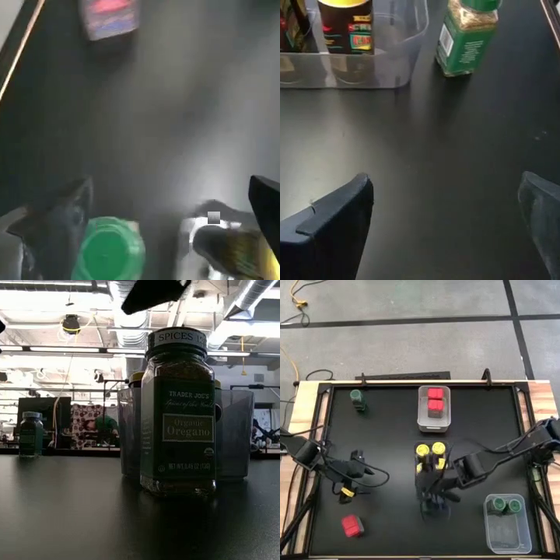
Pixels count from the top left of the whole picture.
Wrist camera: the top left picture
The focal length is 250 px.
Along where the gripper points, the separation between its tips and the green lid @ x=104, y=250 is 0.8 in.
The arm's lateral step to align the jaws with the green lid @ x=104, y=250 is 1.4 in to the left.
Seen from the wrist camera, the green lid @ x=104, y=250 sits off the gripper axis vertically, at 2.2 in down.
